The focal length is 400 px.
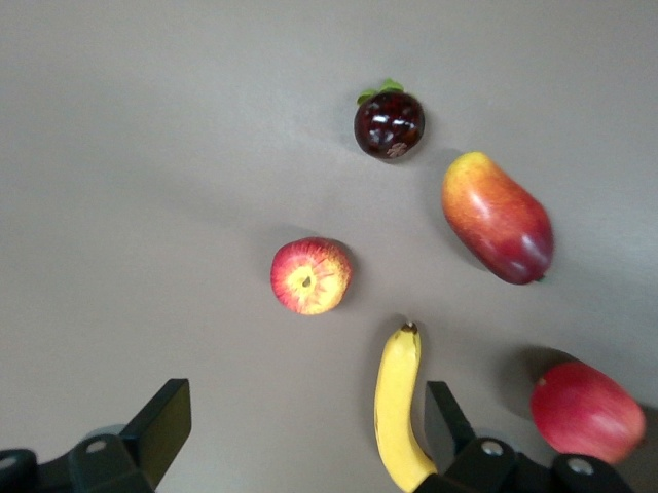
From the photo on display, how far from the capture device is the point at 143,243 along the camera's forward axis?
458 mm

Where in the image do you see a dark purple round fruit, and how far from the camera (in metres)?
[389,124], 0.330 metres

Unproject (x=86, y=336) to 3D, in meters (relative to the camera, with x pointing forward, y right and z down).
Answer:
(0.498, -0.309, 0.108)

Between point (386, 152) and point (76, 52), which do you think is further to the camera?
point (76, 52)

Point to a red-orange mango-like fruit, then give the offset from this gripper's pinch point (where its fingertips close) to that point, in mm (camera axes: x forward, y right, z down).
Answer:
(498, 216), offset (152, 142, -90)

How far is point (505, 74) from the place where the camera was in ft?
1.142

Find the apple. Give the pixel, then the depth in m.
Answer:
(309,276), 0.352 m

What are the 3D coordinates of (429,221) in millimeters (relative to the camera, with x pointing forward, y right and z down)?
(382, 93, -28)

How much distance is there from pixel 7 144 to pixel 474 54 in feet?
1.762

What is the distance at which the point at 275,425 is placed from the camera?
0.456 meters

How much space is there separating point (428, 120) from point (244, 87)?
18.7cm

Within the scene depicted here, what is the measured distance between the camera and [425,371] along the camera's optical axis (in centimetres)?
40.6

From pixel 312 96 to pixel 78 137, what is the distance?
28.2cm

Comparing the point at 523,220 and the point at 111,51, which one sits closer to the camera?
the point at 523,220

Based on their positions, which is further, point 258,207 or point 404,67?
point 258,207

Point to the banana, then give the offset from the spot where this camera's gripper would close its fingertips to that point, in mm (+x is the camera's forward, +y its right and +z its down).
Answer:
(400, 410), offset (219, 76, 92)

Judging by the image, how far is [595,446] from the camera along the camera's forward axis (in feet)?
1.020

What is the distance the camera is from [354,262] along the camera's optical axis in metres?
0.405

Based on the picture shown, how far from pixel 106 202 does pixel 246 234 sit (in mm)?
179

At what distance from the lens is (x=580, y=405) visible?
0.312m

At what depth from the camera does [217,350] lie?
458 mm
